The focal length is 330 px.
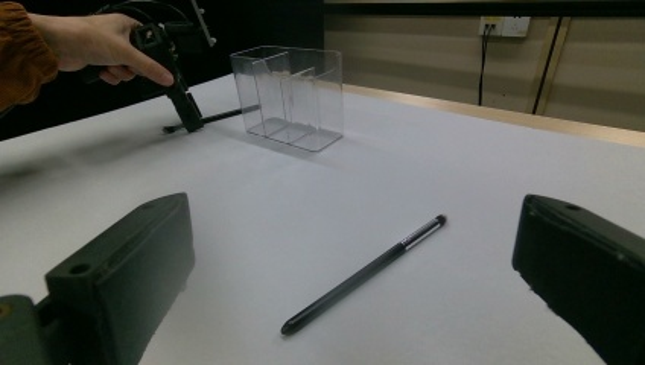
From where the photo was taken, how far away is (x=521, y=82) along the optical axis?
1335 mm

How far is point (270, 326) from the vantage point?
0.641 feet

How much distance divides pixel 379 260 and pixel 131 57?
35.5 centimetres

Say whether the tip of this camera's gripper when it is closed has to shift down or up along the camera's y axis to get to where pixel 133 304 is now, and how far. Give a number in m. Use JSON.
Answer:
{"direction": "down", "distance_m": 0.017}

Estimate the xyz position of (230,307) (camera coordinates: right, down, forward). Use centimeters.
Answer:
(-5.8, 8.0, 20.9)

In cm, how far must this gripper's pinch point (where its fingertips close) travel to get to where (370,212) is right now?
17.4

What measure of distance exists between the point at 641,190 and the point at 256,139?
38.9 cm

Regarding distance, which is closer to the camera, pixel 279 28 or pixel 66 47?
pixel 66 47

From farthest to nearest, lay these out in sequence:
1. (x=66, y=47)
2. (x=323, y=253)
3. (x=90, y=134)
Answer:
(x=90, y=134) > (x=66, y=47) > (x=323, y=253)

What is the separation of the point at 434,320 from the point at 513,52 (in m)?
1.437

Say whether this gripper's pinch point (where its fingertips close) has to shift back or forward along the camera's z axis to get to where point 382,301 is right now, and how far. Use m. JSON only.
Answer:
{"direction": "forward", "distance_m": 0.092}

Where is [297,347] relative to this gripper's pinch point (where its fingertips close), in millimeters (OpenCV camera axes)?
(-22, 85, 71)

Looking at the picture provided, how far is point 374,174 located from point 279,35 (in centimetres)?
108.2

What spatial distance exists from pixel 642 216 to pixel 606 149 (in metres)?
0.119

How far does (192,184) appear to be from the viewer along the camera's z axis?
1.116 ft

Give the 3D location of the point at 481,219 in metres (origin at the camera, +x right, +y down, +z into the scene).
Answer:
(0.127, 0.030, 0.263)

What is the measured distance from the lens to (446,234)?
25.1cm

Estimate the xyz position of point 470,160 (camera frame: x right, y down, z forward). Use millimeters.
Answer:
(154, -22, 342)

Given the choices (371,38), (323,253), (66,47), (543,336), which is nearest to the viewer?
(543,336)

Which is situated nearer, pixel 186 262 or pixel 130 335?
pixel 130 335

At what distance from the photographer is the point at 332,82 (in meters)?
0.363

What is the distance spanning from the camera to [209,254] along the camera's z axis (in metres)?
0.252

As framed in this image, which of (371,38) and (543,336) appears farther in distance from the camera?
(371,38)

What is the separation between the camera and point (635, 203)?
0.265 metres

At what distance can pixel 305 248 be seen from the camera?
0.819 ft

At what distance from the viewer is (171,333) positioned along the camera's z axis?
0.195 metres

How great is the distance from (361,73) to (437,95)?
0.417 metres
